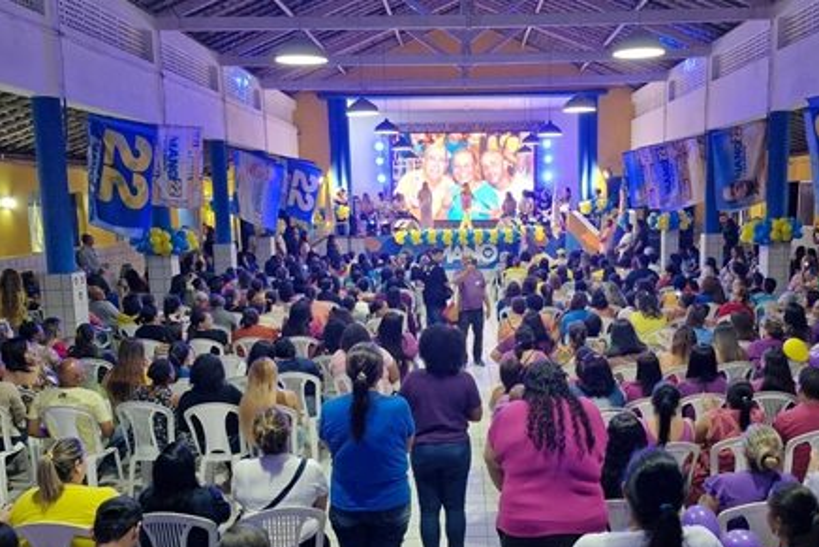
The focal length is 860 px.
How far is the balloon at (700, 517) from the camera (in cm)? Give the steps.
Edges: (681, 514), (719, 527)
Physical size ≈ 15.9 cm
Size in pixels = √((719 - 681)² + (527 - 514)²) = 40 px
Depth = focal length · physical size / size in pixels = 860 · 15.9 / 40 = 341.9 cm
